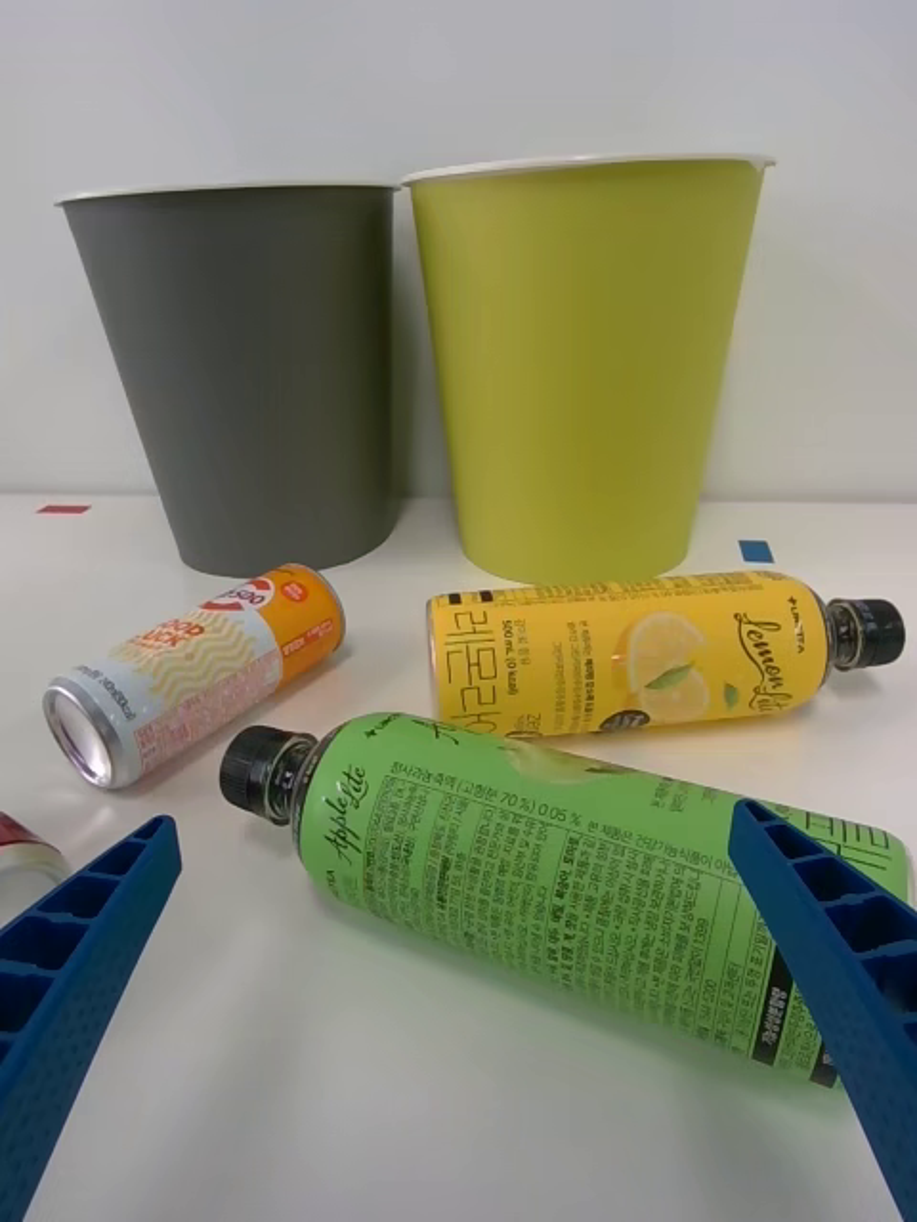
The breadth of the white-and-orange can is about 2.1 inches.
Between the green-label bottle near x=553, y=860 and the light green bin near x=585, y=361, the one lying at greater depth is the light green bin.
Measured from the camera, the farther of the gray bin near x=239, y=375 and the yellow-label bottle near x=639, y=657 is the gray bin.
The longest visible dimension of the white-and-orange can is 5.5 inches.
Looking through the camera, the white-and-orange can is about 12.3 inches away.
